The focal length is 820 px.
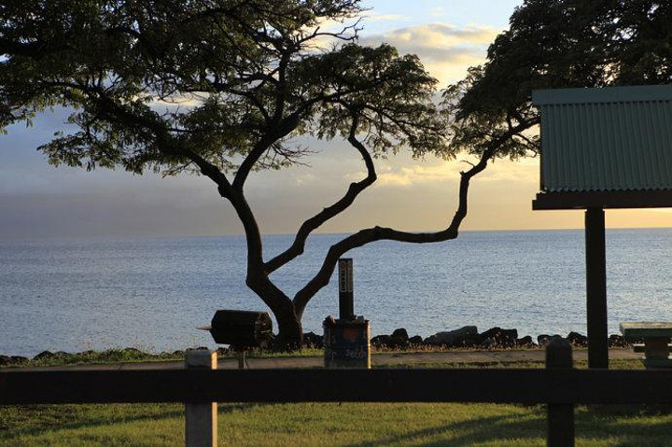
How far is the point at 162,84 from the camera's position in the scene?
16938 mm

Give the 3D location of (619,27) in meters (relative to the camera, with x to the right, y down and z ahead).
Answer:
(7.66, -5.30, 22.25)

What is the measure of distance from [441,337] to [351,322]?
1969 centimetres

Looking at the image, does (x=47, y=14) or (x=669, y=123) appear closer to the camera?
(x=669, y=123)

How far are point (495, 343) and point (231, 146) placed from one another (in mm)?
11447

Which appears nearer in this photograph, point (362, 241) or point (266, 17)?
point (266, 17)

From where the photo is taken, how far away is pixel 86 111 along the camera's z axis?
22.3m

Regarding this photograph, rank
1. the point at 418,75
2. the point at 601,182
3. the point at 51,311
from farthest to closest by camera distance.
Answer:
the point at 51,311
the point at 418,75
the point at 601,182

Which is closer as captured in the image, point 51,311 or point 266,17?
point 266,17

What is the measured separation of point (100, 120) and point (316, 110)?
6.17 metres

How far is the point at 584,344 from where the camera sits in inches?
1004

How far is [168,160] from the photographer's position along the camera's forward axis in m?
23.2

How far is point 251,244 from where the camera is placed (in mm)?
22562

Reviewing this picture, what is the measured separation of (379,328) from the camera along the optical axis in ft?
169

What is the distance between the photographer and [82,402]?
5922 millimetres

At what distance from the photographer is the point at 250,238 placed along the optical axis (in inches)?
891

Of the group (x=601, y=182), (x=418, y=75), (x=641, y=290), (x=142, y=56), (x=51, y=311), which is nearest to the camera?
(x=601, y=182)

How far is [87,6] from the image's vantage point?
1318 centimetres

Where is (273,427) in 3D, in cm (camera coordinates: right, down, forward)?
(-82, 269, 1081)

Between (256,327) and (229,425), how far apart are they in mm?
2329

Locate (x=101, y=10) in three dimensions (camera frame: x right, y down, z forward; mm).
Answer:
(-4053, -3675, 14203)

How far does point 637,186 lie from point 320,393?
6744 millimetres

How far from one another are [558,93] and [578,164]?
115 cm
